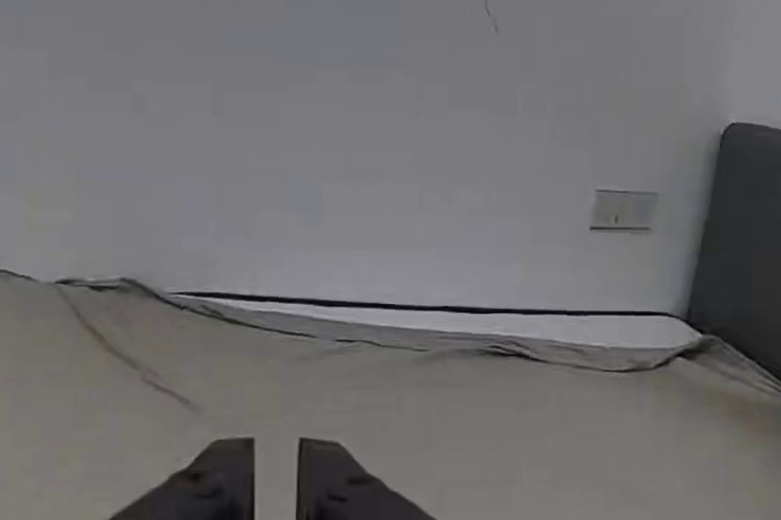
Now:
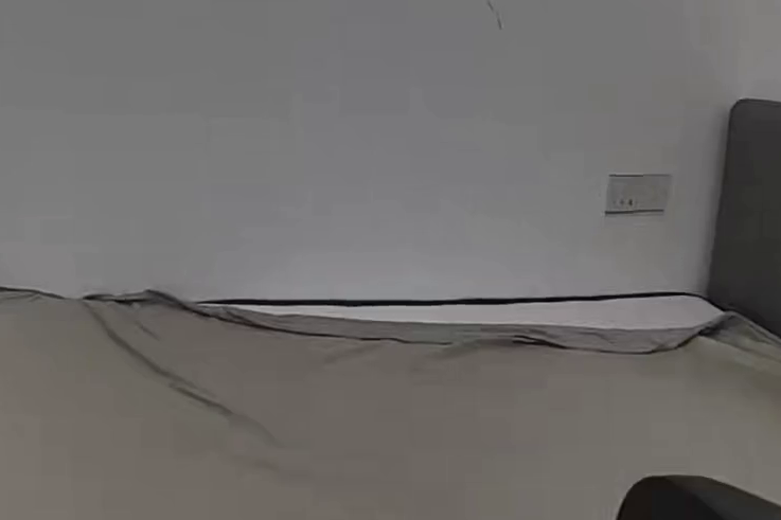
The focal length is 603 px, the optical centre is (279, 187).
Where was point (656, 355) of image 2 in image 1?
[633, 374]
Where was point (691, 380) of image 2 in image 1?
[665, 404]
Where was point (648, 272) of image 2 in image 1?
[629, 290]
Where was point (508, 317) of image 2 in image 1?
[486, 327]
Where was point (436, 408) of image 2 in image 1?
[410, 415]
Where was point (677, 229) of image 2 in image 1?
[662, 248]
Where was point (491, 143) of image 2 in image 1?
[480, 150]
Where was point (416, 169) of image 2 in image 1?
[403, 172]
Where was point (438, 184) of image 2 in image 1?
[423, 188]
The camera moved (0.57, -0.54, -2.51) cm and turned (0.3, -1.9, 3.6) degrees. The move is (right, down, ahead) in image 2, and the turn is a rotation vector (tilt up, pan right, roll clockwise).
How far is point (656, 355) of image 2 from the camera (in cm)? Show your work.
In image 1: (633, 374)
Lens distortion: too large to triangulate
Depth ≈ 102.8 cm
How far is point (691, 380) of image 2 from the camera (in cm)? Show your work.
In image 1: (665, 404)
Lens distortion: too large to triangulate
Depth ≈ 91.2 cm
